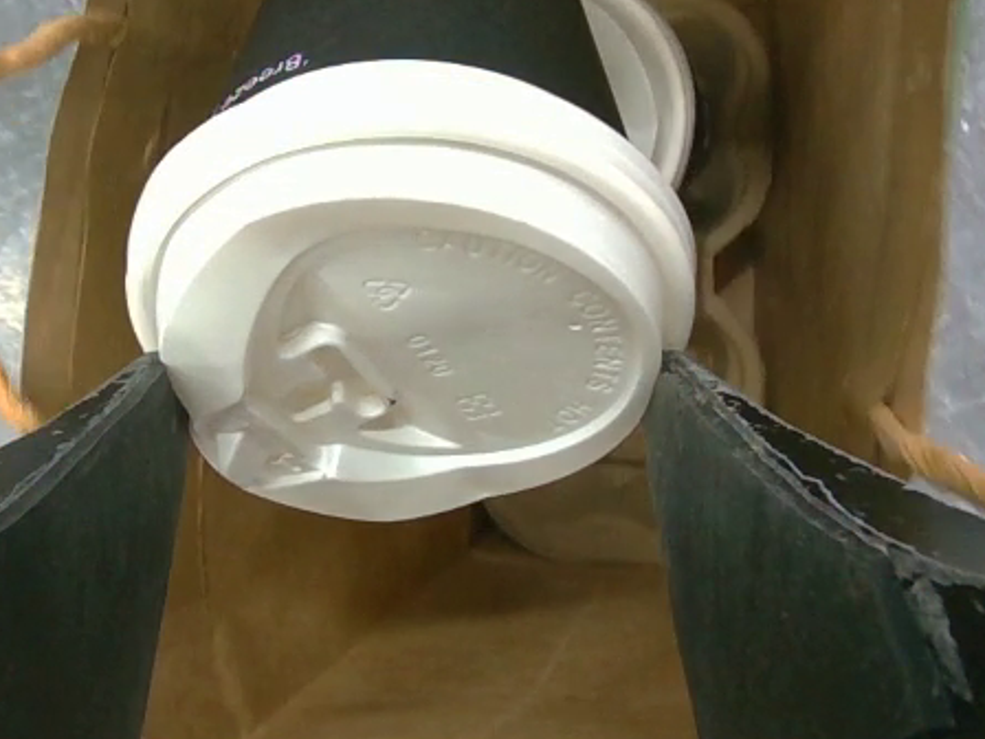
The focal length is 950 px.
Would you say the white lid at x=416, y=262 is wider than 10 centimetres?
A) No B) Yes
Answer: A
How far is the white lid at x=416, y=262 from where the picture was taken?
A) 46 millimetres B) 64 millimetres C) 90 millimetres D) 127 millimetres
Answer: D
